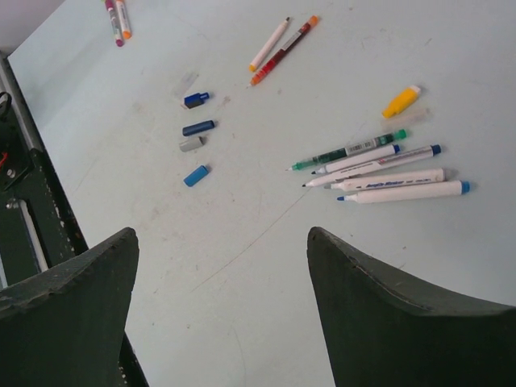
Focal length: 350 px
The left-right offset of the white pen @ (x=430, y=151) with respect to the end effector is 0.196 metres right.
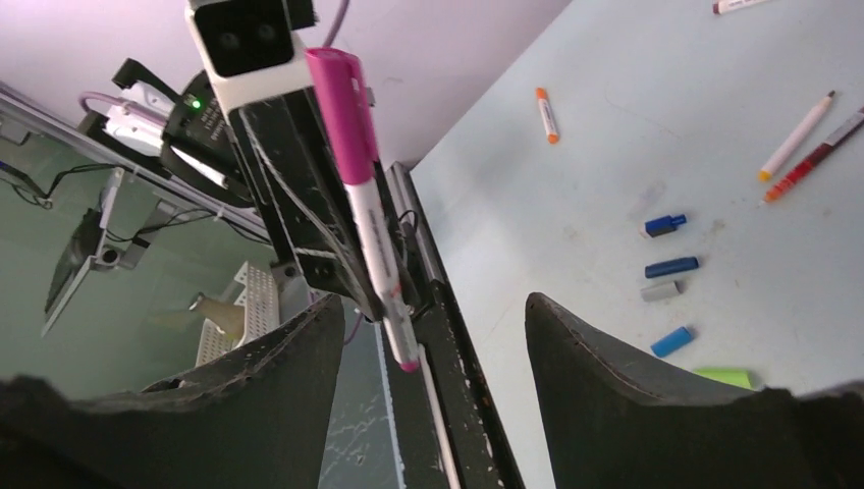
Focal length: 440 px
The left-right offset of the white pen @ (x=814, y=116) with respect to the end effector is 0.307 metres right.
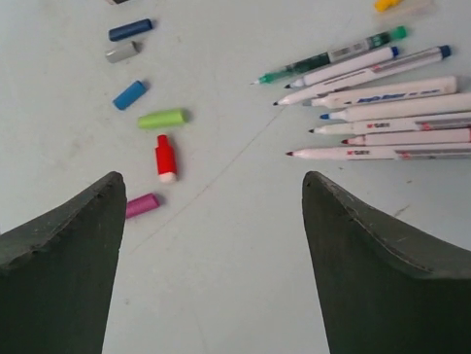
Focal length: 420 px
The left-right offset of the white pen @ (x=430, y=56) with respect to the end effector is 0.156 metres right.
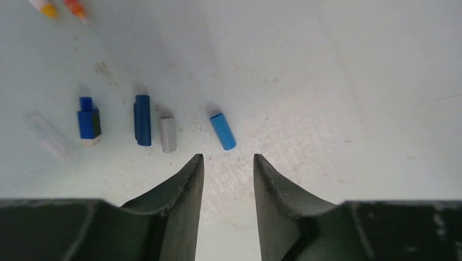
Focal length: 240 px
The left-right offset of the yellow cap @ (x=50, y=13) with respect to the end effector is 0.133 metres left.
